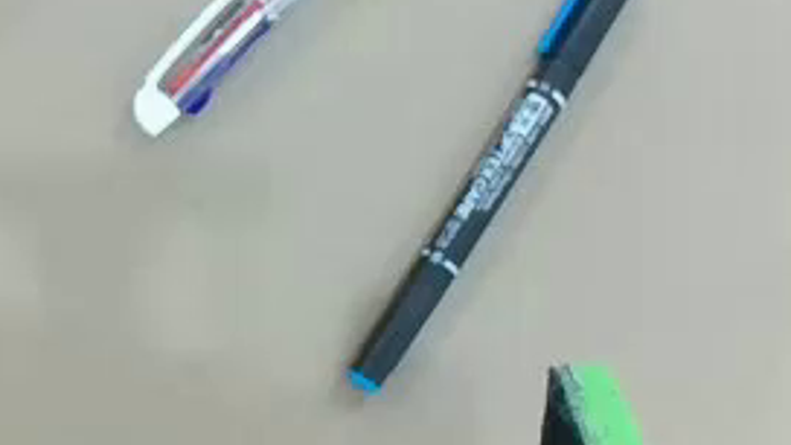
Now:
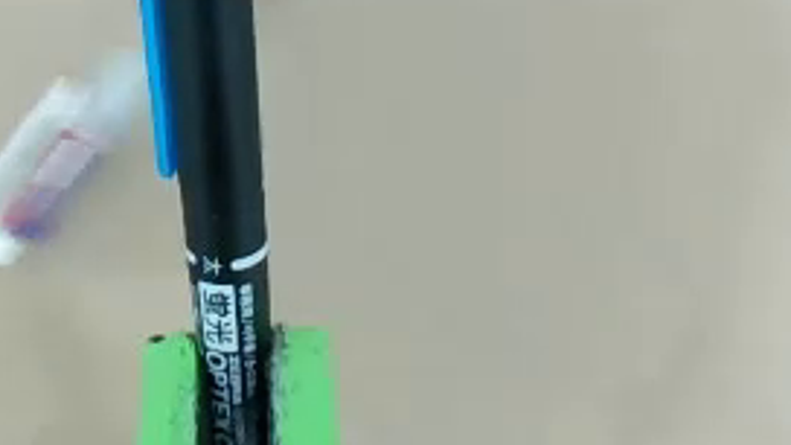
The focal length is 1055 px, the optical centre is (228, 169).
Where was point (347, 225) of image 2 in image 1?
[489, 114]
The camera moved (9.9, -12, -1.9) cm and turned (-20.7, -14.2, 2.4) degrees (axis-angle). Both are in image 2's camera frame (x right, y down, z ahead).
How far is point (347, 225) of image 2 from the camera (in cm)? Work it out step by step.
In image 1: (489, 114)
Lens distortion: small
Corrected for the turn = (489, 114) rotated by (20.7, 14.2, -2.4) degrees = (825, -345)
Parallax in y = -345 - 225 = -570 px
Pixels from centre = -345 - 169 = -514 px
Depth = (focal length * move down - pixels from centre * move ahead) / parallax = (1055 * (-12) - (-514) * (-1.9)) / (-570) = (-12660 - 976.6) / (-570) = -13636.6 / (-570) = 23.9 cm
